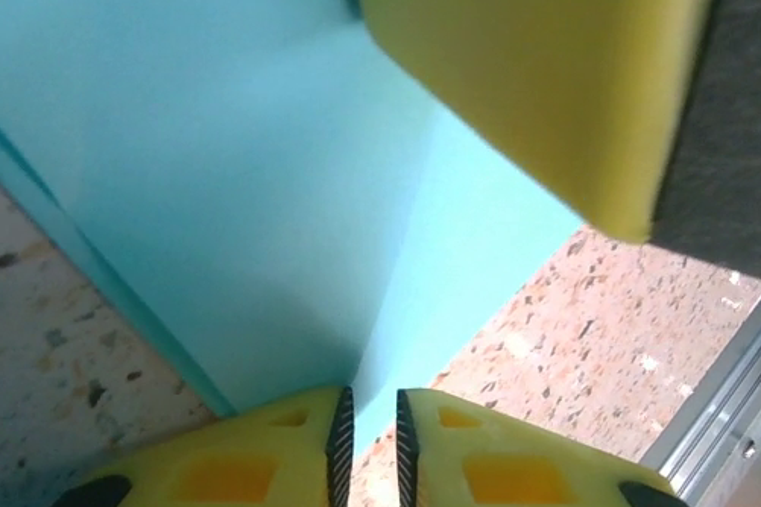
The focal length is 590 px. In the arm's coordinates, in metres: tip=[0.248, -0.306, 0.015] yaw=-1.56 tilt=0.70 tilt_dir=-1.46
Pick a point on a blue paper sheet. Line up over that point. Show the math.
Blue paper sheet: at (132, 3)
Going straight down, the gripper lands at: (356, 402)
Offset right in the image: about -0.026 m
Offset up in the image: about 0.063 m
Image right, in the arm's axes = (cos(yaw), sin(yaw)) = (cos(-1.56), sin(-1.56)) = (0.011, -1.000)
Image up, in the arm's axes = (-sin(yaw), cos(yaw)) = (1.000, 0.011)
Move = offset right * image right + offset up * image up = -0.026 * (0.011, -1.000) + 0.063 * (1.000, 0.011) = (0.063, 0.027) m
Target = tip + move = (0.248, -0.306) + (0.063, 0.027) = (0.311, -0.279) m
Length of the move = sqrt(0.063^2 + 0.027^2) = 0.069 m
Lined up before moving (within 0.02 m)? 0.069 >= 0.02, so no
